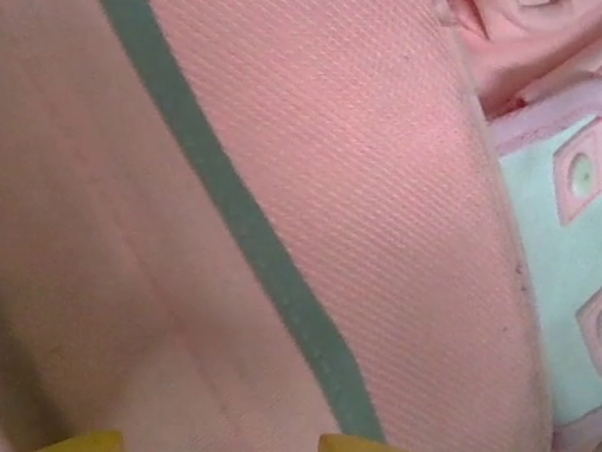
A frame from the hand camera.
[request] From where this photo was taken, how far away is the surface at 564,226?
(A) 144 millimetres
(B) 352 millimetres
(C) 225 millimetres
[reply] C
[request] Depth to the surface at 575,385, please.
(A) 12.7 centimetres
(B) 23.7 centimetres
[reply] B
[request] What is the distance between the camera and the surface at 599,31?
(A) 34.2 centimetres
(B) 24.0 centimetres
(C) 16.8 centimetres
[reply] B
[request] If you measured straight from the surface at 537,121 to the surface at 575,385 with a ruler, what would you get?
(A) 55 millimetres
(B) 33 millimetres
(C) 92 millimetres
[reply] C
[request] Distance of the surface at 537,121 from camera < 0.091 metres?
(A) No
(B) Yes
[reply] A
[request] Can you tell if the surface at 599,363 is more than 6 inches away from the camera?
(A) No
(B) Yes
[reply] B
